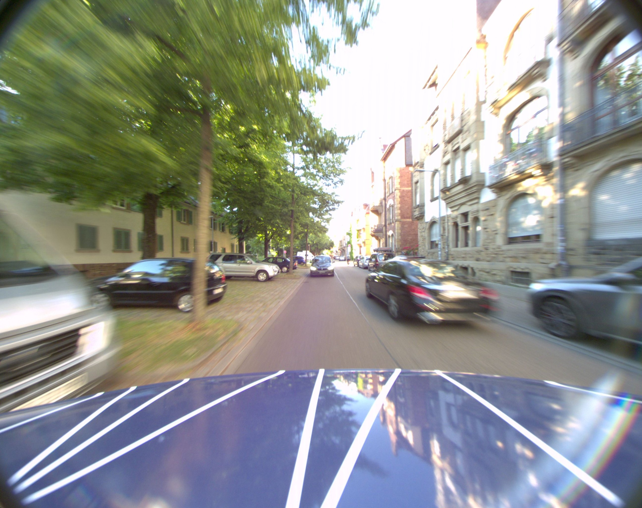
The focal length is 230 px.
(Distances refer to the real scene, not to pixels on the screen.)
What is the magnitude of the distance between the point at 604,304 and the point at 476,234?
399 inches

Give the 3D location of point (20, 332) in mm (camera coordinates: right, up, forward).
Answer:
(-2279, -573, 1705)

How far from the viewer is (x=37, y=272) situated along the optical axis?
242 centimetres

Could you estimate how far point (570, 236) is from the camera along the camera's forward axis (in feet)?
24.4

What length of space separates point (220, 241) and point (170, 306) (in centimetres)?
2525

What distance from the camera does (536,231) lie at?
8867mm

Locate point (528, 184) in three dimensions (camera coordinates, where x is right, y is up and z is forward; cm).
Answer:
(816, 284, 894)

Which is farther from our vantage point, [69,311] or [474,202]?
[474,202]

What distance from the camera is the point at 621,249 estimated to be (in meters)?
6.14

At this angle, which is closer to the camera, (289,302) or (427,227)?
(289,302)

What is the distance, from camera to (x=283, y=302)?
8247 millimetres

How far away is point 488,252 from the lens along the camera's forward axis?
11.1m

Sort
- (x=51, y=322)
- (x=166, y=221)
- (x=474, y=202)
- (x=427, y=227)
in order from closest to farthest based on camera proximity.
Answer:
(x=51, y=322) → (x=474, y=202) → (x=427, y=227) → (x=166, y=221)

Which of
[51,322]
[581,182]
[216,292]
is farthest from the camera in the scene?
[581,182]

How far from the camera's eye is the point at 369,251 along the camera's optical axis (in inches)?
2108

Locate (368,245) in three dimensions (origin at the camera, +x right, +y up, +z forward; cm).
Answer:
(1092, 260, 5354)

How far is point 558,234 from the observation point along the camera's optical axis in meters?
7.72

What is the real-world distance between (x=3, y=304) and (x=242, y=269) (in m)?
11.2

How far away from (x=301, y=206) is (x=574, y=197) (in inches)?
491

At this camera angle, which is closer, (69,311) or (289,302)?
(69,311)

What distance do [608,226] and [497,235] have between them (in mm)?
3925

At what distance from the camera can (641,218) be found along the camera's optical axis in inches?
231

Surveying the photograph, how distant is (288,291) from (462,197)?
10928 millimetres
